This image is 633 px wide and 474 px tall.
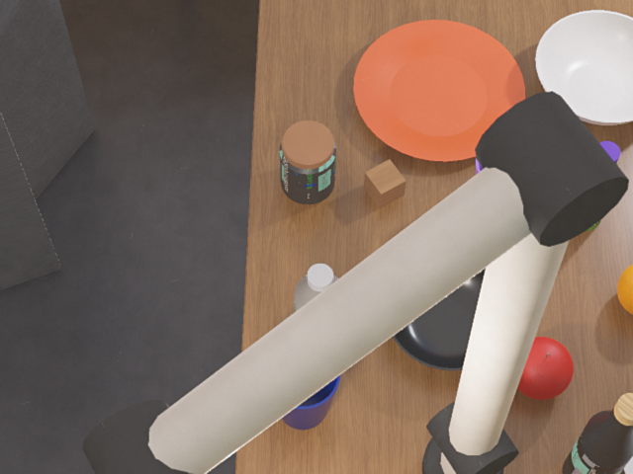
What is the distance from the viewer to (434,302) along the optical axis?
85.6 cm

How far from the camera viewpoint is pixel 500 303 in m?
0.986

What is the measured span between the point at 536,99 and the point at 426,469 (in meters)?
0.717

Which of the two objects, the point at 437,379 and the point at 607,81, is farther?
the point at 607,81

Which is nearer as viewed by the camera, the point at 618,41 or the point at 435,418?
the point at 435,418

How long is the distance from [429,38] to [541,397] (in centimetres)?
56.6

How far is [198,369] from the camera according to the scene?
7.981 feet

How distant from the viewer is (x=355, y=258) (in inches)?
63.29

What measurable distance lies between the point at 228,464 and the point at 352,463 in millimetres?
905

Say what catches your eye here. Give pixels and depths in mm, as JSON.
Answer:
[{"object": "bowl", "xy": [590, 65], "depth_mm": 1751}, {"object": "plate", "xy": [435, 88], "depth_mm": 1731}]

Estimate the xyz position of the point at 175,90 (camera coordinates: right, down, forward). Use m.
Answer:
(-0.315, -0.329, 2.748)

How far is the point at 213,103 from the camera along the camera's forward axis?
8.965ft

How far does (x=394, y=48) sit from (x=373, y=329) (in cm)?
95.9

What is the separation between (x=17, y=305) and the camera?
2.496 m

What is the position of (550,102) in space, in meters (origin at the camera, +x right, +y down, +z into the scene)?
(0.157, -0.091, 0.826)

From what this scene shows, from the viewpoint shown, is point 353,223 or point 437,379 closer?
point 437,379

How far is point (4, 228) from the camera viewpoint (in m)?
2.321

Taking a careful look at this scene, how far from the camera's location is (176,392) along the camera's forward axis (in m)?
2.410
